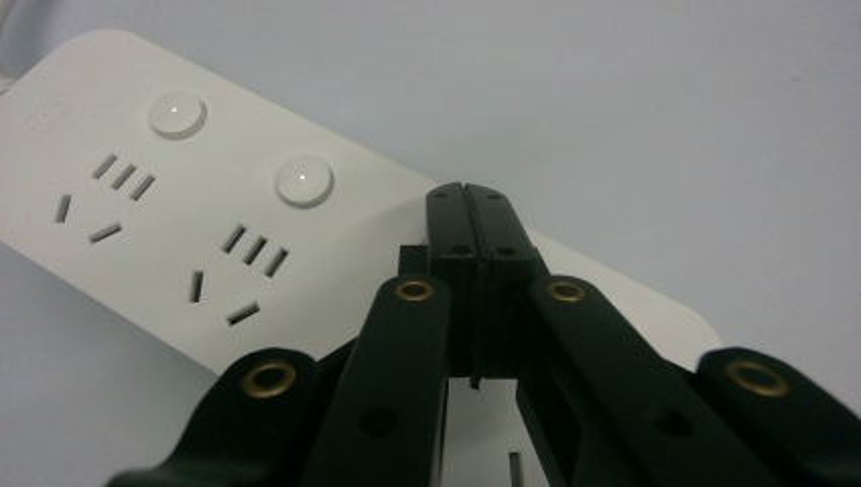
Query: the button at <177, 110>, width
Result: 15 mm
